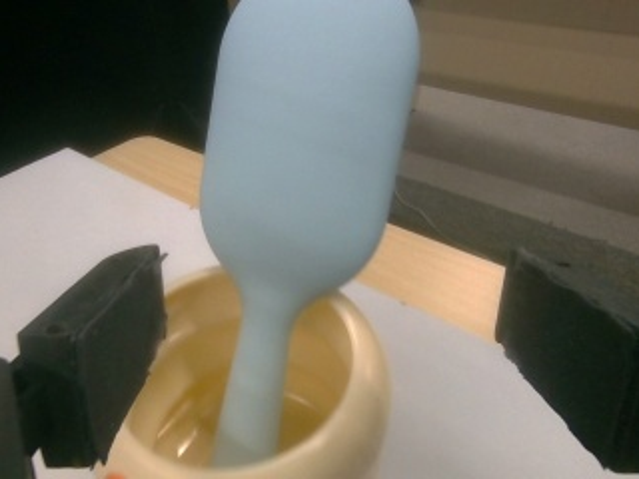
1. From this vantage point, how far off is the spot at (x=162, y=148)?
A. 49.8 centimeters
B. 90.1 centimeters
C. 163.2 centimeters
A. 49.8 centimeters
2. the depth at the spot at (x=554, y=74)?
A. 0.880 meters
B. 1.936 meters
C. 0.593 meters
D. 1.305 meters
D. 1.305 meters
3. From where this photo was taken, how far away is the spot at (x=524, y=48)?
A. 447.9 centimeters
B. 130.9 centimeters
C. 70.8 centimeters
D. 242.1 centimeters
B. 130.9 centimeters
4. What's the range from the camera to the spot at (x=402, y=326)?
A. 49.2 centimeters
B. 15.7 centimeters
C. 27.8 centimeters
C. 27.8 centimeters
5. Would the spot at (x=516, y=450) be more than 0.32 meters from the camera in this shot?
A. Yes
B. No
B. No
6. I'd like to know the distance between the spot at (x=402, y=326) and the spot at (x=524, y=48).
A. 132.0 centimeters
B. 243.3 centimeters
A. 132.0 centimeters
